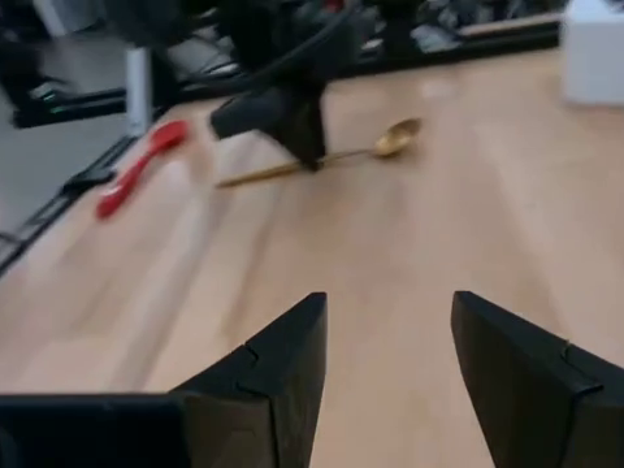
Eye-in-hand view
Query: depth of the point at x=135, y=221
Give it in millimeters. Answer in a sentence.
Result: The camera sees the point at x=135, y=221 at a depth of 401 millimeters.
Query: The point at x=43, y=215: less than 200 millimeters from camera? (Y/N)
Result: N
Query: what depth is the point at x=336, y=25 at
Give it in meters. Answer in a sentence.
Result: The estimated depth of the point at x=336, y=25 from the camera is 0.316 meters.
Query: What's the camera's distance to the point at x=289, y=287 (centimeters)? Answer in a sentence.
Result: The point at x=289, y=287 lies at roughly 28.5 centimeters from the camera.
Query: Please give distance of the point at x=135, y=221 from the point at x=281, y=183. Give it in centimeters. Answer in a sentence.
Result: The point at x=135, y=221 and the point at x=281, y=183 are 13.7 centimeters apart.
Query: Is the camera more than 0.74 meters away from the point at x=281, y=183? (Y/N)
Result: N
